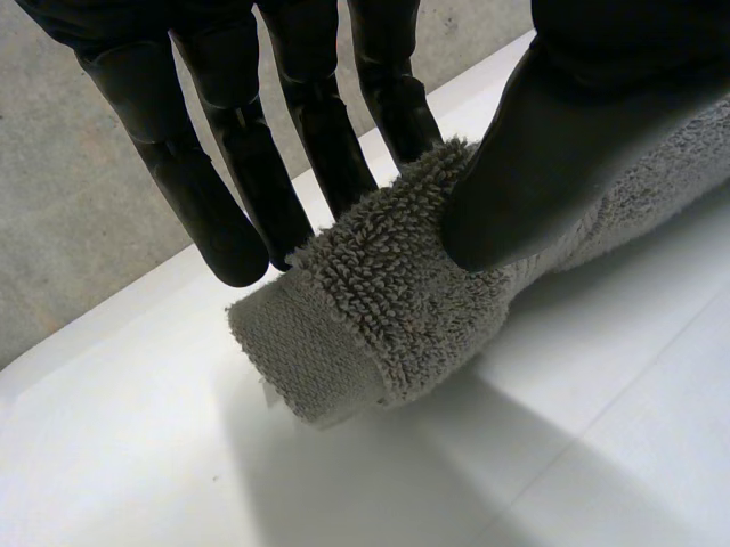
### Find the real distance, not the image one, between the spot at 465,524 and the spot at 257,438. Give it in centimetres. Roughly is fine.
About 10 cm.

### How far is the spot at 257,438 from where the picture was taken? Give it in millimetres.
About 198 mm.

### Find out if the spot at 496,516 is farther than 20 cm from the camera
No.

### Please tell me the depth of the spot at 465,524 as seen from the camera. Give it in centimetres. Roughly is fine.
About 13 cm.

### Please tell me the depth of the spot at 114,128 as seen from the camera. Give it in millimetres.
About 516 mm.

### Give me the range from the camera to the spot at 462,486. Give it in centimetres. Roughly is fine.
About 14 cm.

